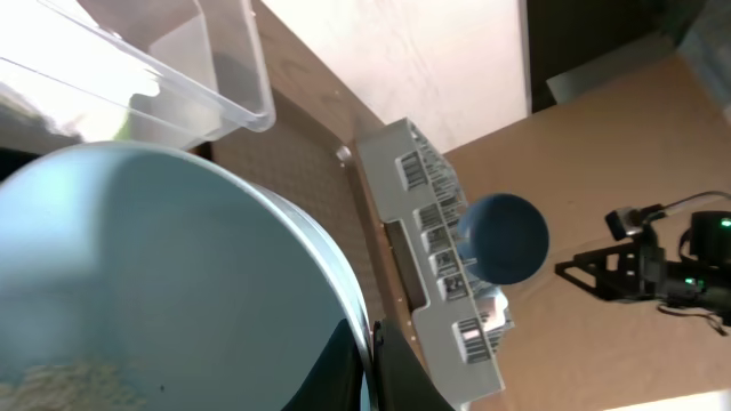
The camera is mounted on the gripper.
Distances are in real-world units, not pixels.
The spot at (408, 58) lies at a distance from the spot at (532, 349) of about 83.6 cm.
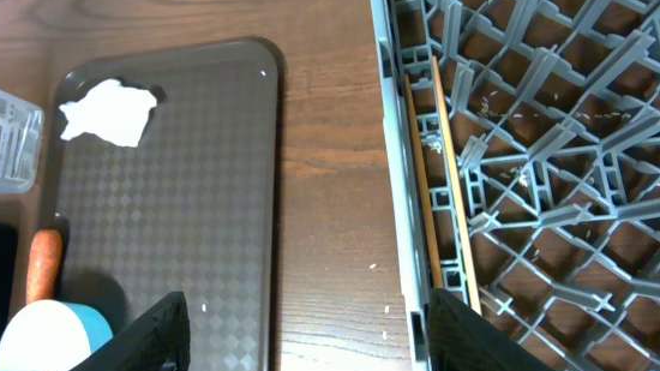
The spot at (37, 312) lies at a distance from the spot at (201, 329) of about 16.8 cm.
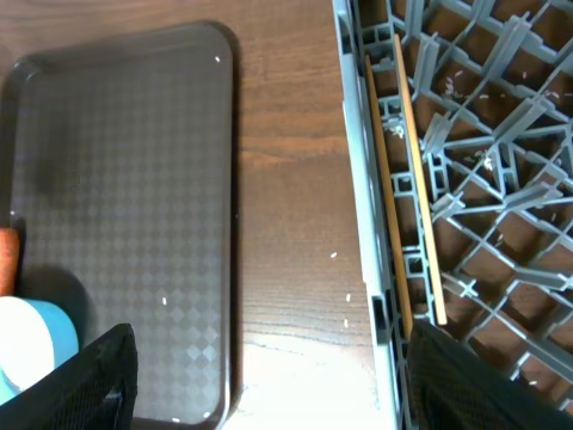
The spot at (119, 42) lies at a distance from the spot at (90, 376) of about 44.4 cm.
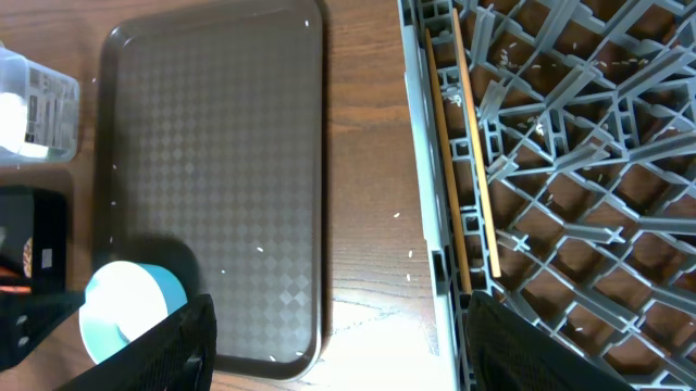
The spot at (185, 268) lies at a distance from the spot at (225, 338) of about 9.2 cm.
